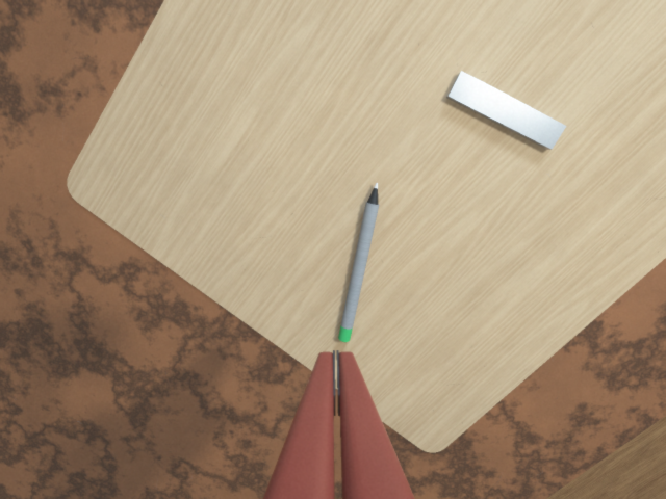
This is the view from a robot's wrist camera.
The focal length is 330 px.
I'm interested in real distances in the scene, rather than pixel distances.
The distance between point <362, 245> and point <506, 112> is 133 millimeters.
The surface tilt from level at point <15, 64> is 0 degrees.
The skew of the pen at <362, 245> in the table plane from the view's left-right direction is 80 degrees.
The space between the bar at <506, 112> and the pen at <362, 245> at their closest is 73 millimeters.
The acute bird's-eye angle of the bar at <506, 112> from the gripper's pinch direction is 26 degrees.
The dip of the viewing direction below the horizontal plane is 75 degrees.
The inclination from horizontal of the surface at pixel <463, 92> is 0 degrees.
